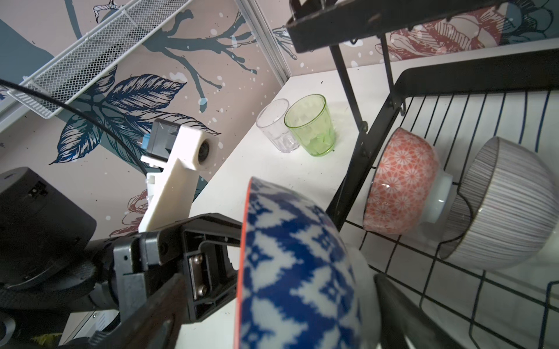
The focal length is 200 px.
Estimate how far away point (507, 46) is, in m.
0.343
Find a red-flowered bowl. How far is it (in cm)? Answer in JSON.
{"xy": [408, 170], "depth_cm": 17.6}
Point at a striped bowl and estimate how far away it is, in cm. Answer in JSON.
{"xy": [501, 222], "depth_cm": 13.3}
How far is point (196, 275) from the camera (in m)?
0.142
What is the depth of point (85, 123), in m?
0.435
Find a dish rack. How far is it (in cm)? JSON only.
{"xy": [464, 102], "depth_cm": 28.7}
